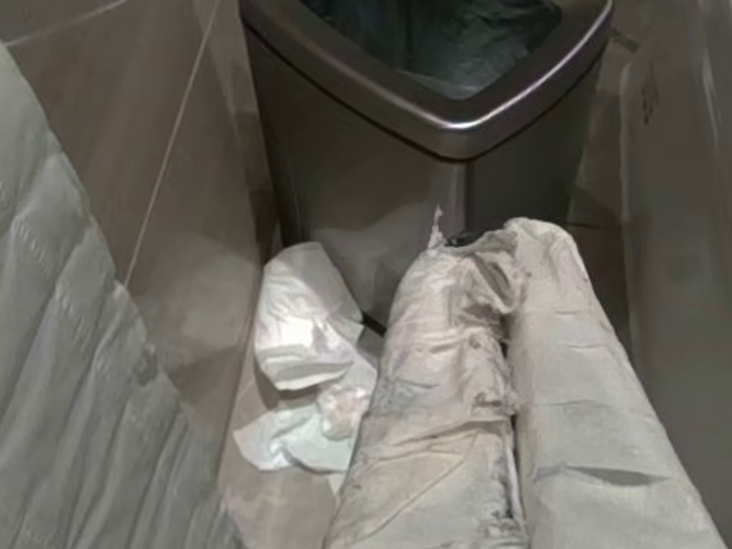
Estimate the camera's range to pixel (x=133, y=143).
Estimated at 56.2 centimeters.
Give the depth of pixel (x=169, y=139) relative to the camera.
I'd say 62.5 centimeters.
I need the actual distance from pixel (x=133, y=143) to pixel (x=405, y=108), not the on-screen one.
approx 16.4 centimeters
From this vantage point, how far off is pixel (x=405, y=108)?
Maybe 61.0 centimeters.
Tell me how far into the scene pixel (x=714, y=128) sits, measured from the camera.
Depth: 48.1 centimeters.
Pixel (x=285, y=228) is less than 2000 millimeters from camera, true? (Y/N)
Y.
